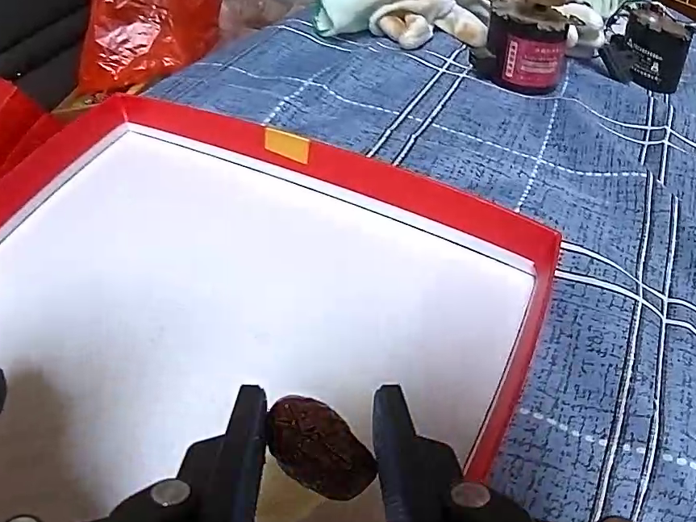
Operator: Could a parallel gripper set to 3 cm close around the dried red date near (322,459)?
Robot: Yep.
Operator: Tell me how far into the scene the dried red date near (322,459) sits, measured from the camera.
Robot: 10.8 cm.
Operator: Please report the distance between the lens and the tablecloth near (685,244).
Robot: 20.1 cm.
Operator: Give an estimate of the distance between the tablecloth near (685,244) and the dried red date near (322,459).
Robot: 21.6 cm.
